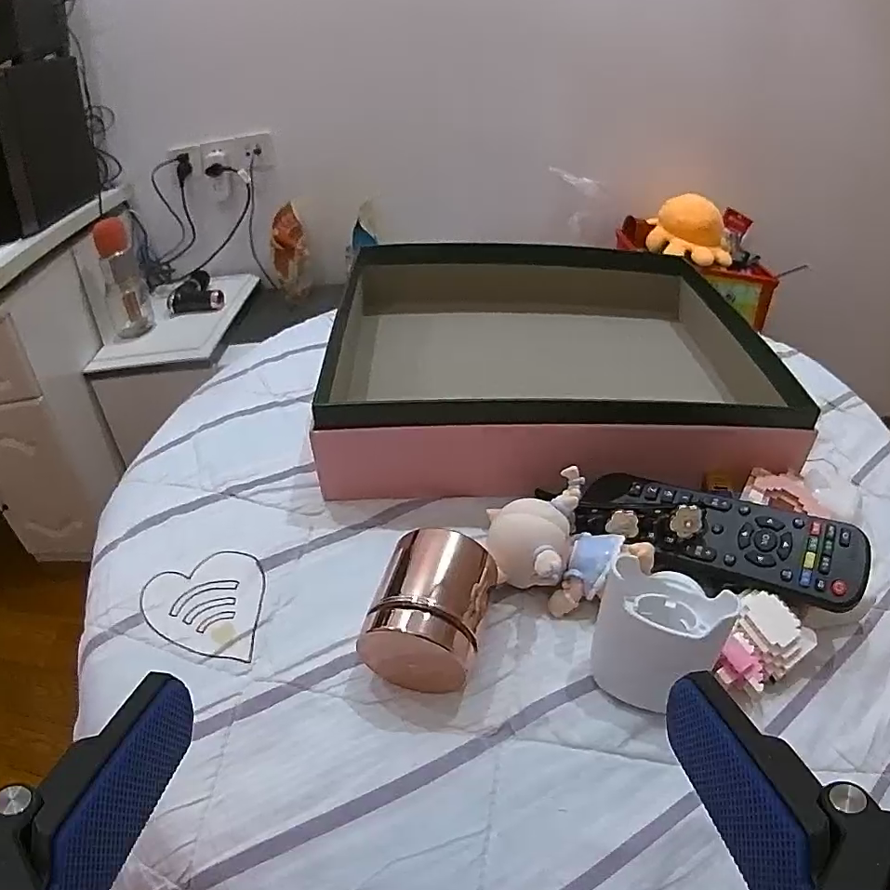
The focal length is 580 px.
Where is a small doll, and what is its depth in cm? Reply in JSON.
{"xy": [533, 548], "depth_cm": 24.2}
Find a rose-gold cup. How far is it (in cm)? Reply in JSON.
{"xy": [425, 615], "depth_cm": 20.7}
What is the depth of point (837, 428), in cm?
34.4
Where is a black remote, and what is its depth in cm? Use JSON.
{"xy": [812, 560], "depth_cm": 21.4}
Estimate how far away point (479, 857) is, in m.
0.173
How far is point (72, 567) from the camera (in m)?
1.199
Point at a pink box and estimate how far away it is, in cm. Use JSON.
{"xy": [476, 367], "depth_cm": 39.1}
